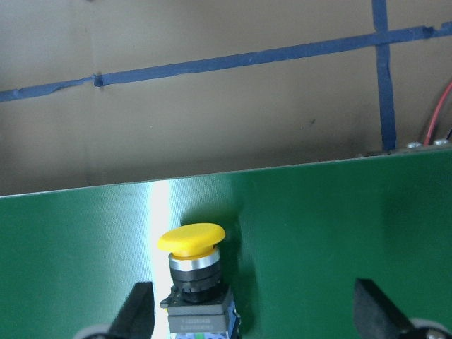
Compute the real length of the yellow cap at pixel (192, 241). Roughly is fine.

Approx. 4 centimeters

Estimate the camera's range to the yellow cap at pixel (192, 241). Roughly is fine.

Approx. 18 centimeters

